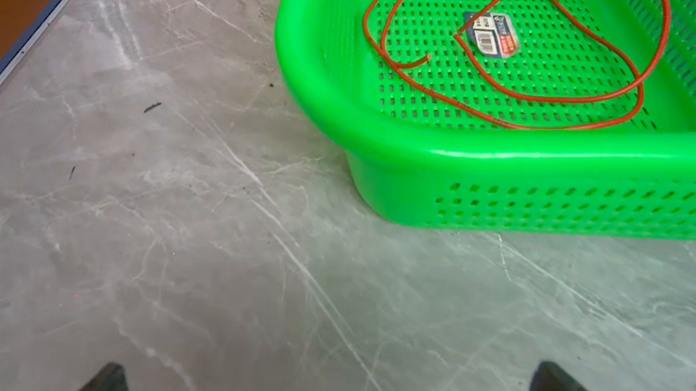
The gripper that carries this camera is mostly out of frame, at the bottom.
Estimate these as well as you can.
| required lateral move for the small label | right |
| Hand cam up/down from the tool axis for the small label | up |
